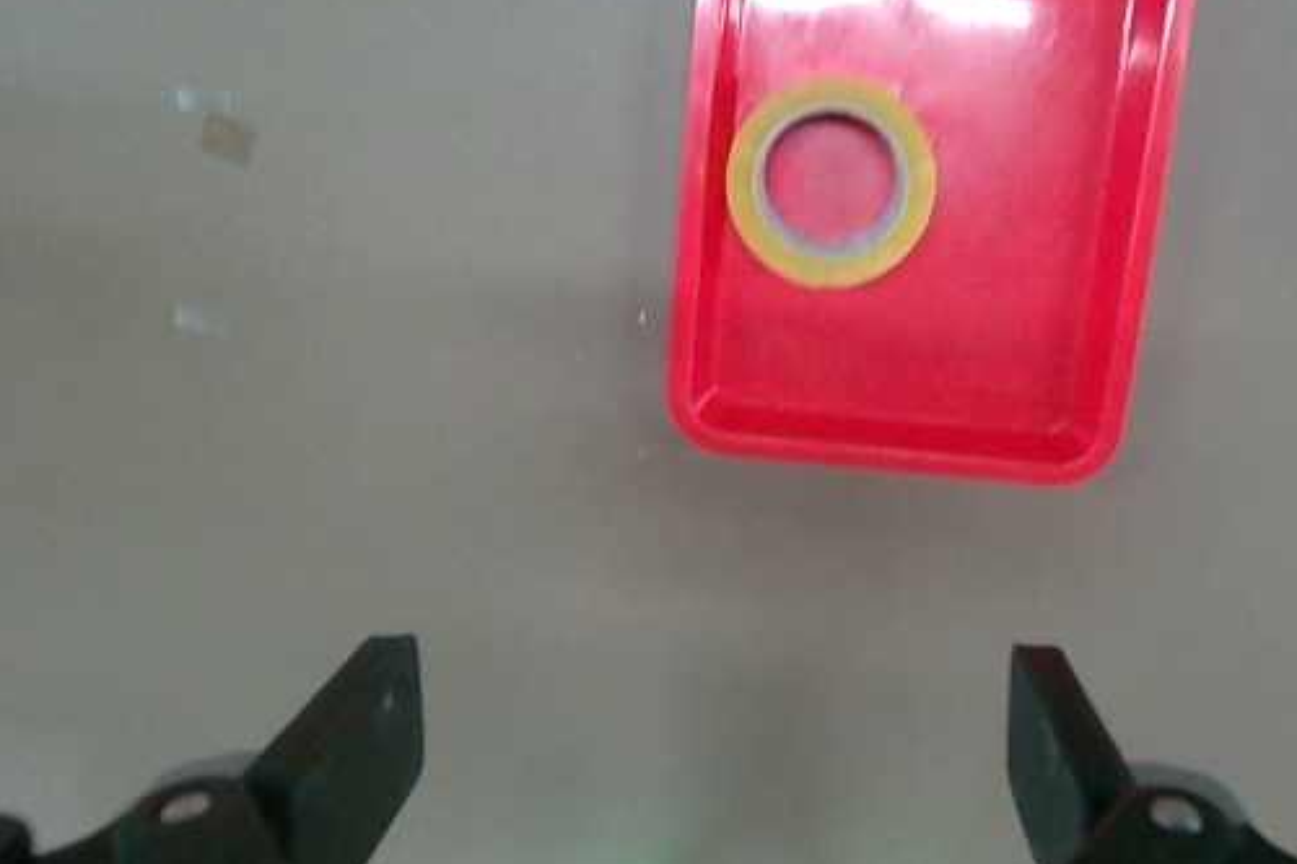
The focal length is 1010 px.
Would you advise leaving a smaller empty area for the red tray at pixel <1018, 6> than for the tape on a desk?
No
Suppose the tape exactly fills one box and the red tray at pixel <1018, 6> exactly fills another. Which box holds the tape, the smaller box or the bigger box?
The smaller box
